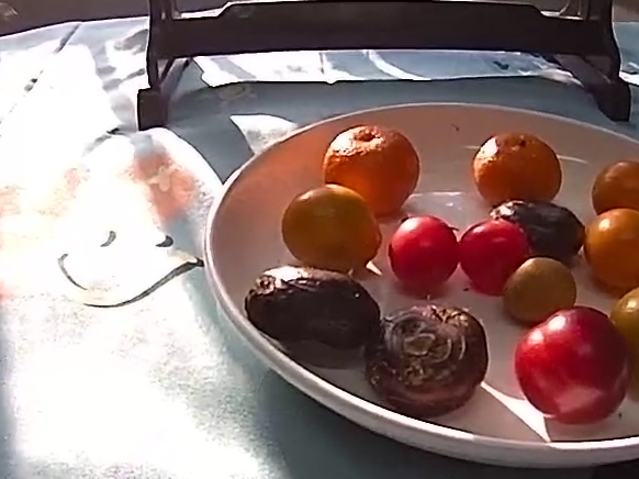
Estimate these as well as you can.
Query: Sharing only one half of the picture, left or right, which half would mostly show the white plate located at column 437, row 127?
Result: right
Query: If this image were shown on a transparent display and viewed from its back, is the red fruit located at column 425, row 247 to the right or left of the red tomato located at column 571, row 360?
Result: right
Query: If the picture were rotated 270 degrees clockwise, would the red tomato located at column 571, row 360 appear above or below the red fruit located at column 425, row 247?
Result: above
